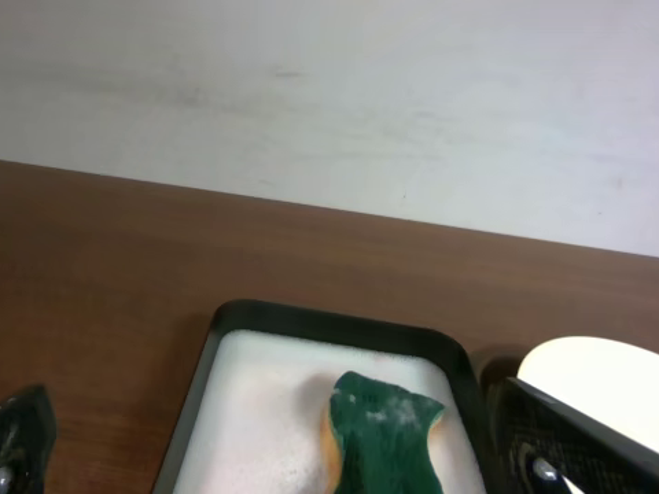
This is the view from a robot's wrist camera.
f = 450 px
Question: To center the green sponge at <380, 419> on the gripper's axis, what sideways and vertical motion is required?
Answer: Right: 6.2 cm / down: 13.6 cm

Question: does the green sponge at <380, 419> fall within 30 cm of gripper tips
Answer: Yep

